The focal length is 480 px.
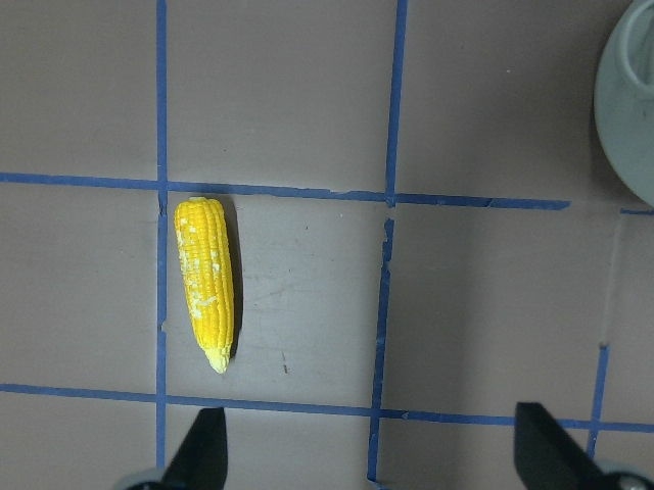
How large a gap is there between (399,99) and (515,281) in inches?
8.70

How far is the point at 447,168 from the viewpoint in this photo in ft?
1.573

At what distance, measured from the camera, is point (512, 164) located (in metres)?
0.477

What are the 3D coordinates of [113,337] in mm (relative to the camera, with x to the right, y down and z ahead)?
(-240, 102, 519)

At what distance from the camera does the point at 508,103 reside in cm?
46.8

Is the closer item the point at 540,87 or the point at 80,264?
the point at 540,87

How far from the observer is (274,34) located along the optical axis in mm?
462

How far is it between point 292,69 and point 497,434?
441mm

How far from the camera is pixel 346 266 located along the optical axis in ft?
1.638

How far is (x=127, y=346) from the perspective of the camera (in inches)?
20.47

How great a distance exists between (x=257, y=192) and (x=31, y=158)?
0.235 metres

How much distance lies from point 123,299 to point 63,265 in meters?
0.071

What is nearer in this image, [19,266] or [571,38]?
[571,38]

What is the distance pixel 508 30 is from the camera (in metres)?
0.456

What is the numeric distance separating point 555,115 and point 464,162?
0.098 metres

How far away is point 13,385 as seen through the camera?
529 millimetres

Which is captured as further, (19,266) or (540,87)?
(19,266)

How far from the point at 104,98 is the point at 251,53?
15.5 cm

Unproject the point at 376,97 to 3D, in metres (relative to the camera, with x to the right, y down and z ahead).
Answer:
(0.041, -0.144, 0.470)

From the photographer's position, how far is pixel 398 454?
0.530 meters

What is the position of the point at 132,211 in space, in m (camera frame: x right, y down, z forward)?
(-0.211, -0.033, 0.497)
